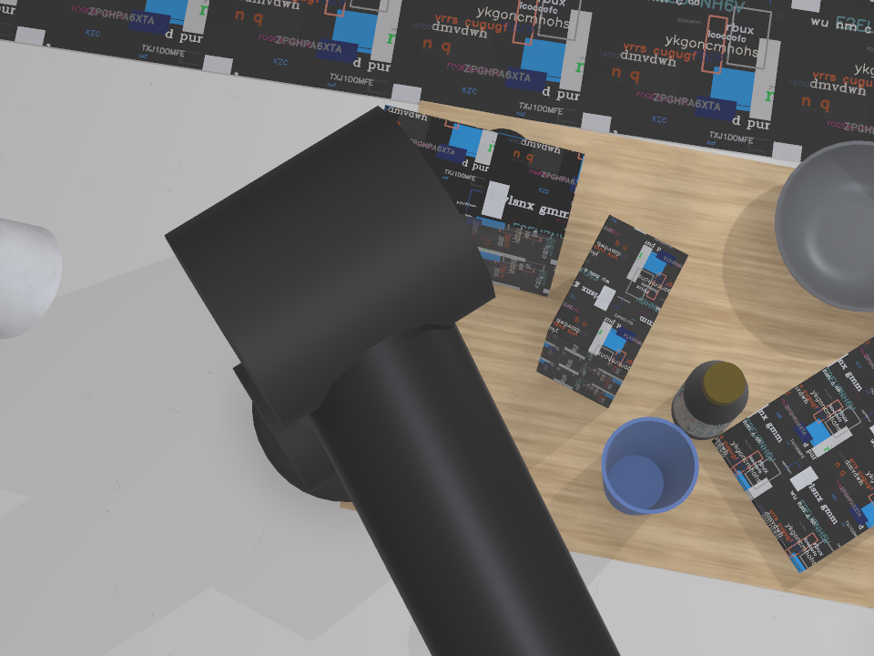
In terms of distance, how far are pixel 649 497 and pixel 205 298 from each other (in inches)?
27.72

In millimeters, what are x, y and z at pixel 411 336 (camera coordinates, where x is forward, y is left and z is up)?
(906, 12, -4)

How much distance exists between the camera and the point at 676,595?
1.507m

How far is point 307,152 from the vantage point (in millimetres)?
917

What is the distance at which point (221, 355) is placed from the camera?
1544 millimetres

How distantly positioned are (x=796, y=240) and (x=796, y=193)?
37 mm

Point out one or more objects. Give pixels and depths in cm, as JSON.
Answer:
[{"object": "cup", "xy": [648, 466], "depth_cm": 152.2}]

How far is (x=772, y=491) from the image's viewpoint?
1509 millimetres

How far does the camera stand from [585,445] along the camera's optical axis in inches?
60.22

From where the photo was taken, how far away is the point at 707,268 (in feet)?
5.113

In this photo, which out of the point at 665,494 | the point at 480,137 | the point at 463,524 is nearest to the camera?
the point at 463,524

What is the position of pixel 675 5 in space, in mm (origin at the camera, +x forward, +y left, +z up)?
(2469, -301, 405)

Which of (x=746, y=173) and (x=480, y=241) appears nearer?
(x=480, y=241)

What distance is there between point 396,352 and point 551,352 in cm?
55.3

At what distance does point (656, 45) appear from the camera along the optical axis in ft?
8.066

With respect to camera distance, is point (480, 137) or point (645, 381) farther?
point (645, 381)

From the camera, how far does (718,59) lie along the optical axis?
2455mm

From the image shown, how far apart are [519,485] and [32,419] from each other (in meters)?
0.695
